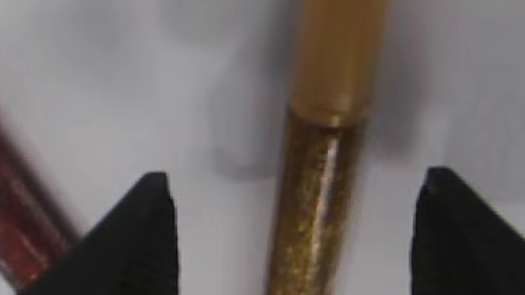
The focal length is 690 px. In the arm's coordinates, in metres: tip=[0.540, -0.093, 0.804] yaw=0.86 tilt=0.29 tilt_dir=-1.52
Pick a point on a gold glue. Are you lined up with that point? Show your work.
Gold glue: pixel (329, 158)
Going straight down, the gripper lands at: (291, 186)
Offset right in the image ≈ 0.007 m
Offset up in the image ≈ 0.007 m
Image right, in the arm's axes = (cos(yaw), sin(yaw)) = (cos(0.86), sin(0.86)) = (0.652, 0.758)
Image up, in the arm's axes = (-sin(yaw), cos(yaw)) = (-0.758, 0.652)
Move = offset right * image right + offset up * image up = 0.007 * (0.652, 0.758) + 0.007 * (-0.758, 0.652) = (-0.001, 0.010) m
Goal = tip + move = (0.540, -0.093) + (-0.001, 0.010) = (0.539, -0.083) m
Length of the move = sqrt((-0.001)^2 + 0.010^2) = 0.010 m
Lined up (within 0.02 m)? 0.010 < 0.02, so yes
